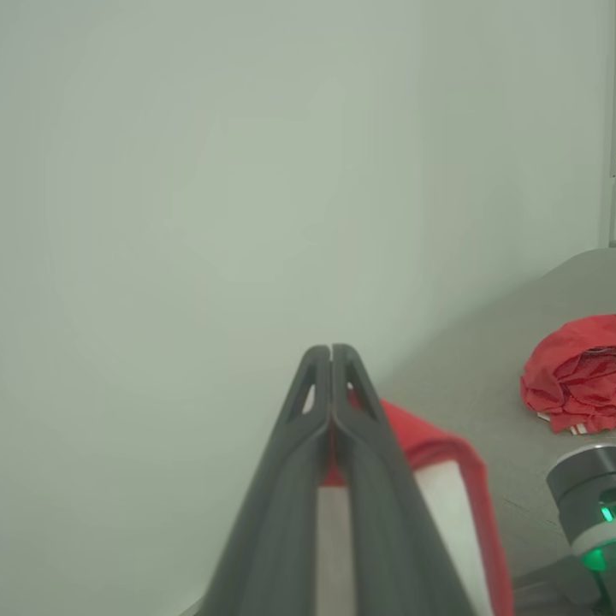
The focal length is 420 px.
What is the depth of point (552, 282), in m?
1.17
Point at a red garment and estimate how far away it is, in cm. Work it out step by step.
Location: (575, 383)
Opposite edges: (581, 423), (583, 318)
Span in pixels = sqrt((583 - 581)^2 + (423 - 318)^2) = 105 px
Real span: about 13.3 cm
Depth = focal length * real span / span in pixels = 420 * 13.3 / 105 = 53.2 cm
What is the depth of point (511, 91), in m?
1.07
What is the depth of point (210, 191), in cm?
60.4
